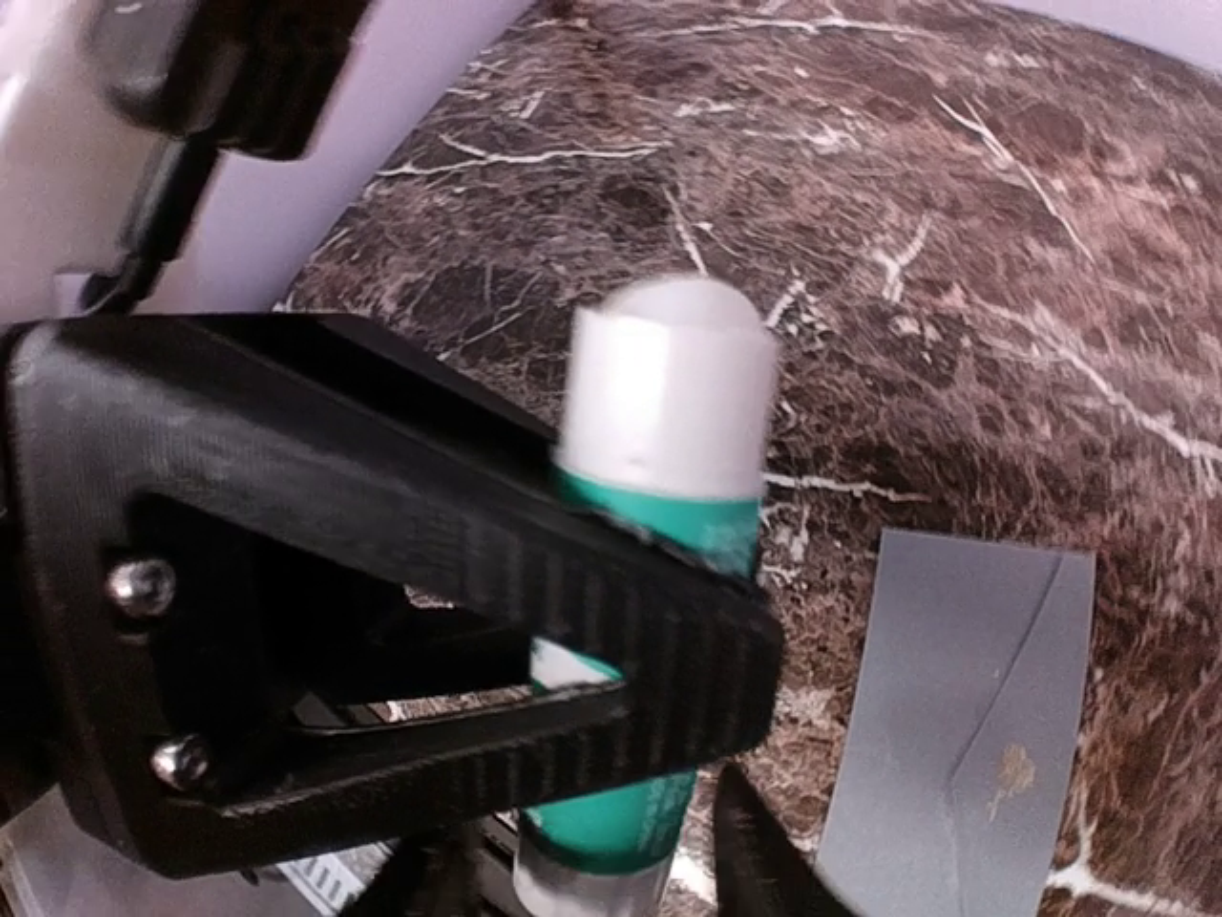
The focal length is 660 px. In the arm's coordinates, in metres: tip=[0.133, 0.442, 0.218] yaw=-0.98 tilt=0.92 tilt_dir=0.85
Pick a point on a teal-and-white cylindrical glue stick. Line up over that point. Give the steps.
Teal-and-white cylindrical glue stick: at (673, 363)
Spot straight below the gripper: (595, 791)
Error right in the picture ≈ 0.025 m
Error up in the picture ≈ 0.042 m
Picture right, in the arm's axes = (cos(yaw), sin(yaw)) = (cos(-0.98), sin(-0.98)) = (0.557, -0.830)
Picture up, in the arm's axes = (-sin(yaw), cos(yaw)) = (0.830, 0.557)
Move = error right × picture right + error up × picture up = 0.025 × (0.557, -0.830) + 0.042 × (0.830, 0.557) = (0.049, 0.003) m
New position = tip + move = (0.133, 0.442) + (0.049, 0.003) = (0.182, 0.445) m
Length of the move = √(0.049² + 0.003²) = 0.049 m
Lined up before the move (within 0.02 m)? 0.049 ≥ 0.02, so no
